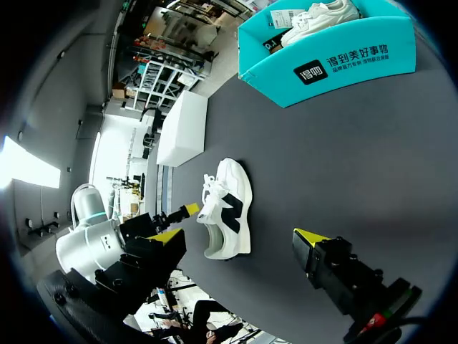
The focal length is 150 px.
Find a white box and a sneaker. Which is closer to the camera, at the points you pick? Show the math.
White box: at (182, 140), depth ≈ 58.2 cm
Sneaker: at (223, 214), depth ≈ 36.8 cm
Depths: 36.8 < 58.2
Closer: sneaker
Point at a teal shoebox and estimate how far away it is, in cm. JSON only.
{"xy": [282, 75], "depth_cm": 23.8}
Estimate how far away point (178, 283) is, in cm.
298.2
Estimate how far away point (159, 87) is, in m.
3.31
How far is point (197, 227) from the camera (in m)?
0.64
